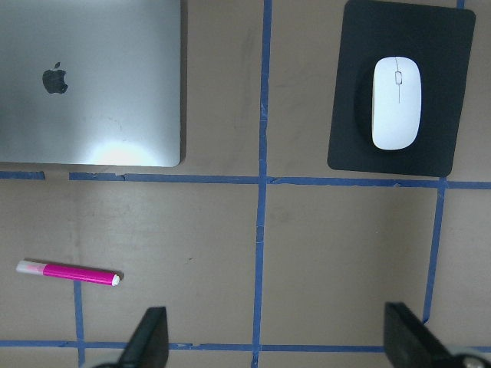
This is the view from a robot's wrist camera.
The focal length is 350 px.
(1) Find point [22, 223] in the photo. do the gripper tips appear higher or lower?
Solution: lower
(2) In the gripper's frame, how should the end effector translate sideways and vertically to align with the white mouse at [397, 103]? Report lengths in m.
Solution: 0.166 m right; 0.130 m up
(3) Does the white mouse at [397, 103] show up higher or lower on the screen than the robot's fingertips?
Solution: higher
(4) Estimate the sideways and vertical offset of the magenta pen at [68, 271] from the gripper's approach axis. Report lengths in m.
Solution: 0.251 m left; 0.086 m down
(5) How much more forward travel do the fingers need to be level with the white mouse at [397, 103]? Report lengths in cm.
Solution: 27.6 cm
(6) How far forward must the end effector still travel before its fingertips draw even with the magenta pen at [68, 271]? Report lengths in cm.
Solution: 30.6 cm
